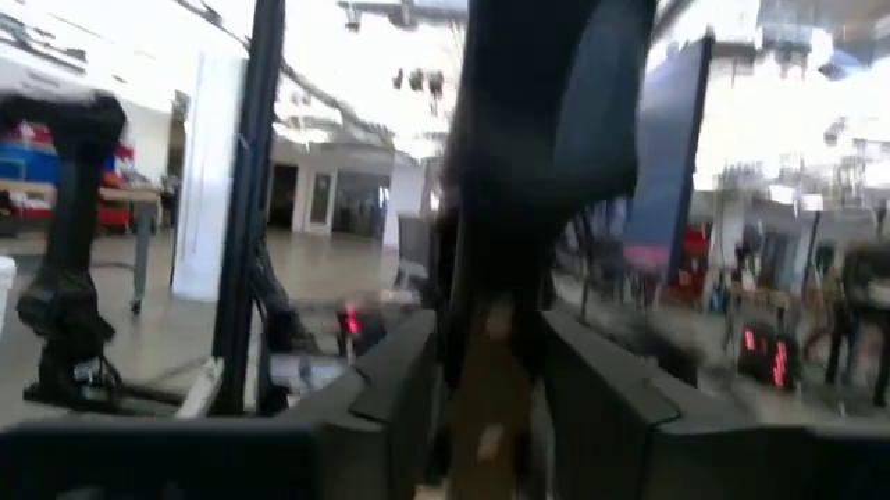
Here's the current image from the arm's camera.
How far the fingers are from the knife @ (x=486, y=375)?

12 mm

